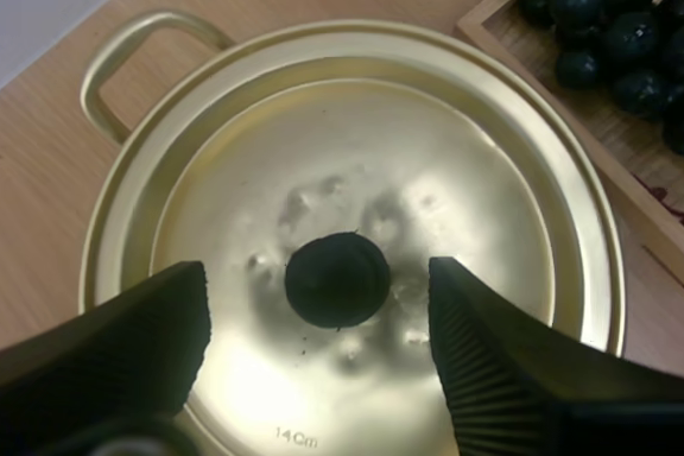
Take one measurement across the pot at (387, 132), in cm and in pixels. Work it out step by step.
Real size ≈ 16.8 cm
Edge pixels: (89, 232), (616, 237)
Apparent size = √((616 - 89)² + (237 - 232)²) = 527 px
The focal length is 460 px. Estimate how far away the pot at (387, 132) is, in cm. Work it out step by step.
Distance from the camera = focal length × real size / apparent size = 460 × 16.8 / 527 = 14.7 cm
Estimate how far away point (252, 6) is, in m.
0.245
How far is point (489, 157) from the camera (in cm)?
15.3
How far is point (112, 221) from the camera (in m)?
0.152
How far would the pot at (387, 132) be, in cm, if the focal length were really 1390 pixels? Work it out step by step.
Distance from the camera = focal length × real size / apparent size = 1390 × 16.8 / 527 = 44.3 cm
